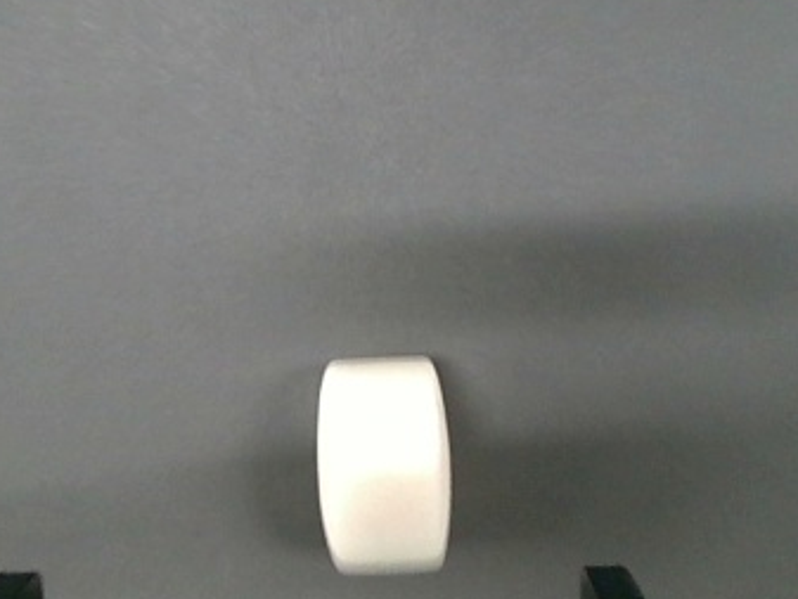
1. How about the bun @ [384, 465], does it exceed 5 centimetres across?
no
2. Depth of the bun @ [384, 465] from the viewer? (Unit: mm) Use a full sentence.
The depth of the bun @ [384, 465] is 253 millimetres.
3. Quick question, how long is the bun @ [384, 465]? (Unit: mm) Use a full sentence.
The longest side of the bun @ [384, 465] is approximately 62 millimetres.
